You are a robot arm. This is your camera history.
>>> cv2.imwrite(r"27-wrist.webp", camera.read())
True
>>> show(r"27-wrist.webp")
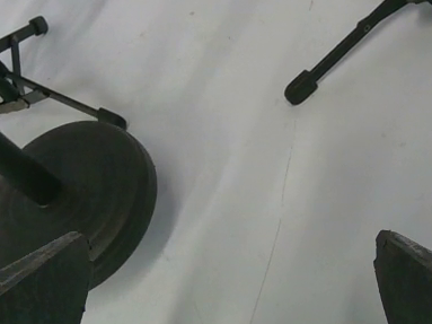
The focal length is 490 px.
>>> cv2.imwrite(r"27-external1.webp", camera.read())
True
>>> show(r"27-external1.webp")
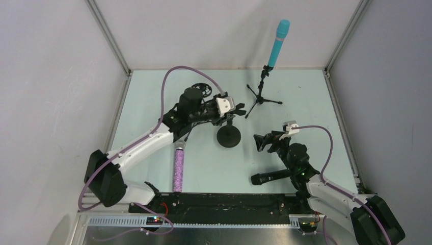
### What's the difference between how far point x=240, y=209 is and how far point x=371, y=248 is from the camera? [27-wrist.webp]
43 millimetres.

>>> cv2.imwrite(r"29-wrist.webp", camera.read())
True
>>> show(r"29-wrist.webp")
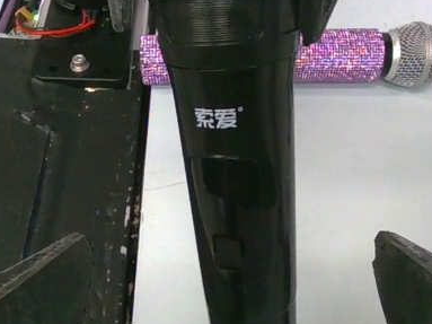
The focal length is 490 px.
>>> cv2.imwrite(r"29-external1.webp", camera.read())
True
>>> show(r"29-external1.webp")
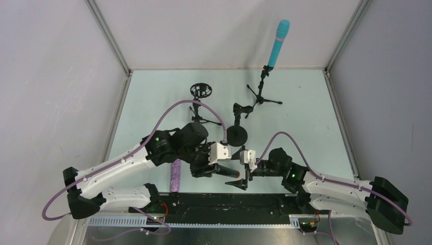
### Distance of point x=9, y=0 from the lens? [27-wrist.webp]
557 millimetres.

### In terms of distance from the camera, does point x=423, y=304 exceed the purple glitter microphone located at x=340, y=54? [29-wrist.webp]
No.

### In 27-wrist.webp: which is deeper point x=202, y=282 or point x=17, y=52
Point x=17, y=52.

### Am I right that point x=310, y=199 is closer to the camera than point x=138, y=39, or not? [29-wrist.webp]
Yes.

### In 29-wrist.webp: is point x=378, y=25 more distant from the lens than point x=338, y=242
Yes.

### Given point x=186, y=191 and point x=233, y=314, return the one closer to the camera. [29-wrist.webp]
Point x=233, y=314.

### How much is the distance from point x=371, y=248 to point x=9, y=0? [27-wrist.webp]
491 millimetres.

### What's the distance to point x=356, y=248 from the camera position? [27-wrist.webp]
255 millimetres.

